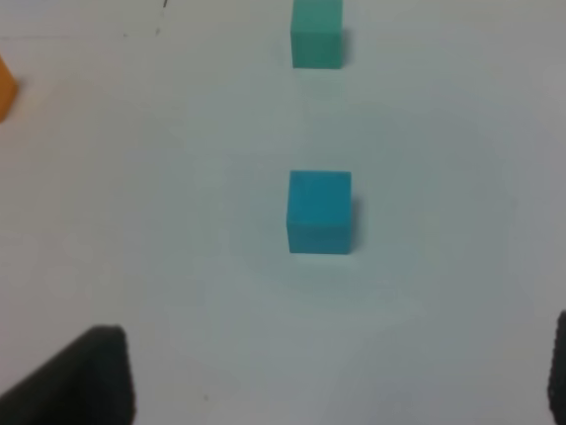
* **the sky-blue cube seen at (320, 212) depth value (millimeters):** 375
* **3D dist the teal-green cube seen at (318, 31) to the sky-blue cube seen at (320, 212) (millimeters):** 172
* **the sky-blue cube seen at (320, 212) grip opening (millimeters):** 40
* **sensor-to-teal-green cube seen at (318, 31) distance (millimeters):** 475
